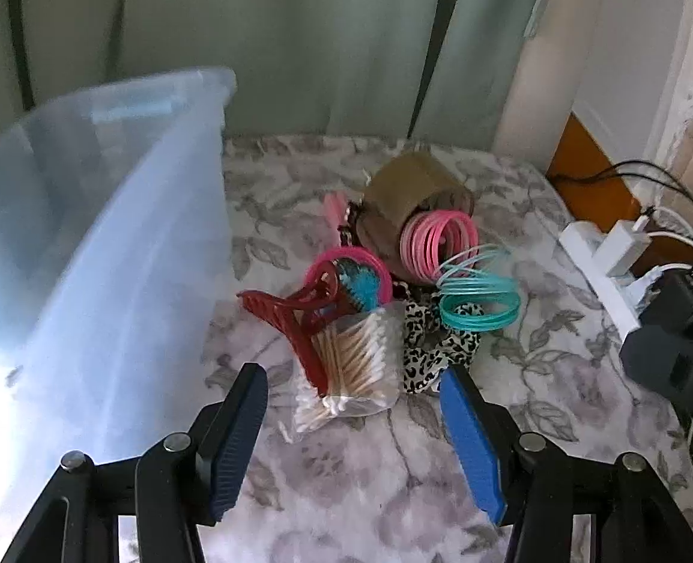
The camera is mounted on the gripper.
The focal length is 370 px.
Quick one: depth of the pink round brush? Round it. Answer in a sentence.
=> The picture puts the pink round brush at a depth of 11 inches.
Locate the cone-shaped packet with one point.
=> This image doesn't seem to have a cone-shaped packet in it.
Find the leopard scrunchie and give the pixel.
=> (435, 351)
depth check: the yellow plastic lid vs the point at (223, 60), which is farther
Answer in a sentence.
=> I don't see any yellow plastic lid in this image.
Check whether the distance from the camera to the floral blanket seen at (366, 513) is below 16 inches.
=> yes
